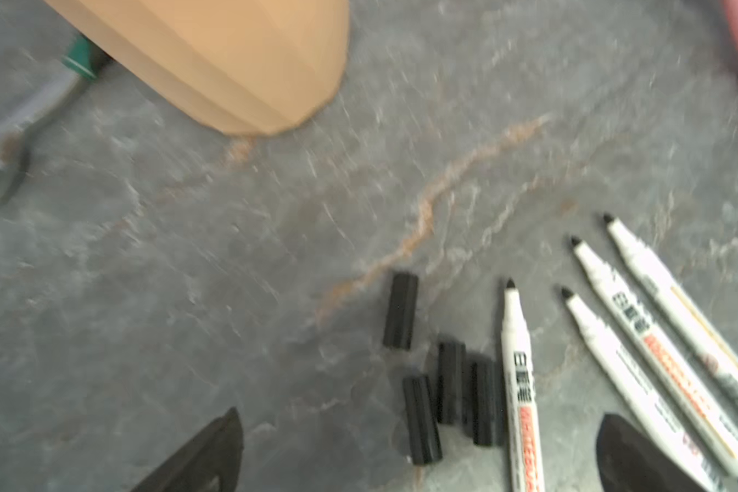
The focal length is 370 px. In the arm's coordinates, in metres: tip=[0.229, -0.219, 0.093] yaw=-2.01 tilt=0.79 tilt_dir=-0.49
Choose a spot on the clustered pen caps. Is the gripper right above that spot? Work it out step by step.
Clustered pen caps: at (448, 381)
Where the gripper would land: (398, 405)
Error right in the image ≈ 0.023 m
Error up in the image ≈ 0.010 m
Image right, in the arm's axes = (cos(yaw), sin(yaw)) = (cos(-2.01), sin(-2.01)) = (-0.425, -0.905)
Image up, in the arm's axes = (-sin(yaw), cos(yaw)) = (0.905, -0.425)
Move = error right × image right + error up × image up = 0.023 × (-0.425, -0.905) + 0.010 × (0.905, -0.425) = (-0.001, -0.025) m
Goal = tip + move = (0.229, -0.219) + (-0.001, -0.025) = (0.228, -0.244) m
Length of the move = √((-0.001)² + (-0.025)²) = 0.025 m
Lined up (within 0.02 m)? 0.025 ≥ 0.02, so no
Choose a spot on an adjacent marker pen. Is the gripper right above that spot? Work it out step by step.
Adjacent marker pen: at (523, 419)
Where the gripper would land: (398, 405)
Error right in the image ≈ 0.057 m
Error up in the image ≈ -0.005 m
Image right, in the arm's axes = (cos(yaw), sin(yaw)) = (cos(-2.01), sin(-2.01)) = (-0.425, -0.905)
Image up, in the arm's axes = (-sin(yaw), cos(yaw)) = (0.905, -0.425)
Move = error right × image right + error up × image up = 0.057 × (-0.425, -0.905) + (-0.005) × (0.905, -0.425) = (-0.029, -0.049) m
Goal = tip + move = (0.229, -0.219) + (-0.029, -0.049) = (0.200, -0.268) m
Length of the move = √((-0.029)² + (-0.049)²) = 0.057 m
Lined up (within 0.02 m)? 0.057 ≥ 0.02, so no
